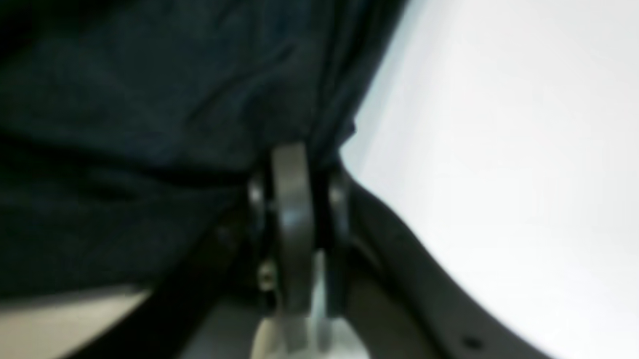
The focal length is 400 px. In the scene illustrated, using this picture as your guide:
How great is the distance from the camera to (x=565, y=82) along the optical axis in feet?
0.416

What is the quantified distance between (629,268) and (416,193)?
66 millimetres

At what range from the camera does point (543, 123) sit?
0.407ft

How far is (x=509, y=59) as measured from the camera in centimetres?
12.8

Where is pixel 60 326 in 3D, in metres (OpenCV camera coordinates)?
(-0.073, 0.041, 0.108)

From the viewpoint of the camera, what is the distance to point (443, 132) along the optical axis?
123 mm

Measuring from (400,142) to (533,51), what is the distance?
0.169ft

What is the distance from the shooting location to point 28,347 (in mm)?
107

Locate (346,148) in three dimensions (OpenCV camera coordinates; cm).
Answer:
(0.8, -0.9, 12.0)

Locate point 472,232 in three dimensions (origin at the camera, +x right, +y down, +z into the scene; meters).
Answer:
(0.045, 0.016, 0.117)

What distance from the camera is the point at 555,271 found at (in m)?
0.115

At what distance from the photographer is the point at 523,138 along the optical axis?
12.3 cm

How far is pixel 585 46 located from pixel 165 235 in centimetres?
14.1

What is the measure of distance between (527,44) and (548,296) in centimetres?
7.7

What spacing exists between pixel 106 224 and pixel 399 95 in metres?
0.095

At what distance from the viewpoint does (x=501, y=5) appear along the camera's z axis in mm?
131

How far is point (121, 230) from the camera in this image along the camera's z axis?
0.368 feet

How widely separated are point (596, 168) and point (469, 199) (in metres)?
0.040
